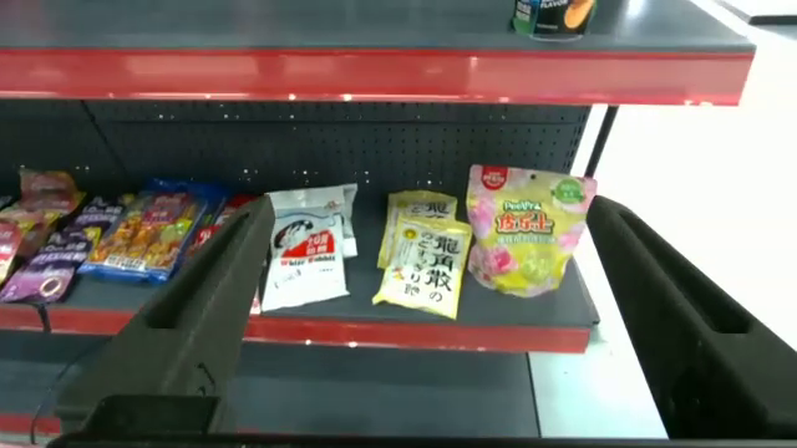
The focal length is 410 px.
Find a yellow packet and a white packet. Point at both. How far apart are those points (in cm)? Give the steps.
Yellow packet: at (421, 280), depth ~ 65.5 cm
White packet: at (305, 280), depth ~ 65.9 cm
Offset in the image plane ~ 18.6 cm
Depth offset = 65.9 - 65.5 = 0.4 cm
Straight-line distance = sqrt(offset in the image plane**2 + depth offset**2) = sqrt(18.6**2 + 0.4**2) = 18.6 cm
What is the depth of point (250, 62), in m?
0.335
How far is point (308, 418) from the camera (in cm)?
92.6
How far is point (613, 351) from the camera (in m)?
1.174
